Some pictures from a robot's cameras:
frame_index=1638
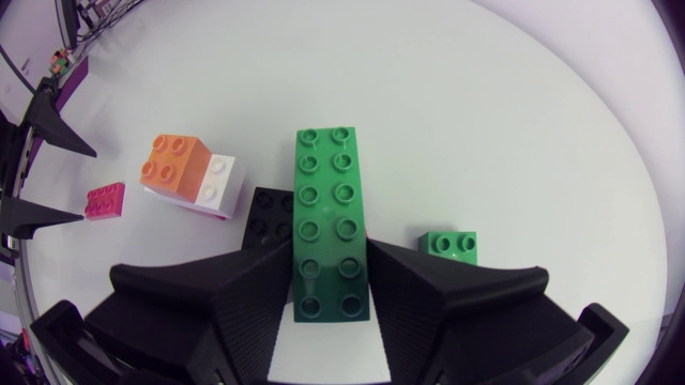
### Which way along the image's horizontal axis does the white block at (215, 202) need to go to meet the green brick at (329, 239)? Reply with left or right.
right

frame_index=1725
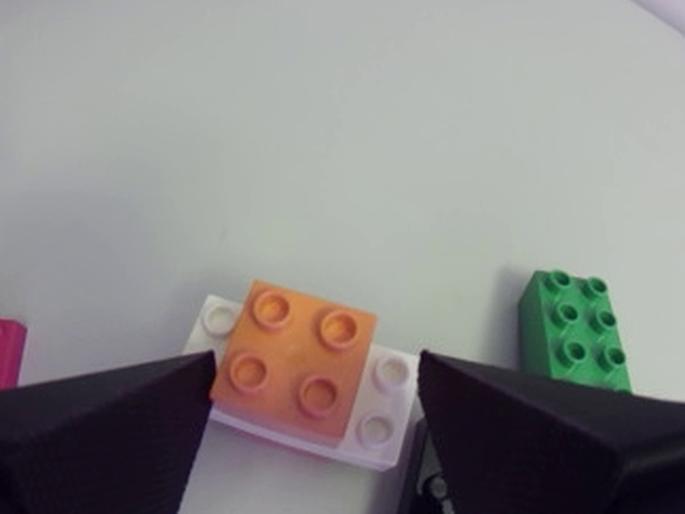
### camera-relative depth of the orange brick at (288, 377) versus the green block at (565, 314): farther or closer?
closer

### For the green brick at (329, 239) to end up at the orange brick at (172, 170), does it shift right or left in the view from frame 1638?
left

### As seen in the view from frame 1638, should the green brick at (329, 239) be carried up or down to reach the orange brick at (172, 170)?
up

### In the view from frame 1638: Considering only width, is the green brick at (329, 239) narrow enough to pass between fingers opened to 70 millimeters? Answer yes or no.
yes

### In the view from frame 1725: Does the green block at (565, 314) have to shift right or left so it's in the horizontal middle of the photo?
left

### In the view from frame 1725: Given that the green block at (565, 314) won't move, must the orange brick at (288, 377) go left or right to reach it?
right

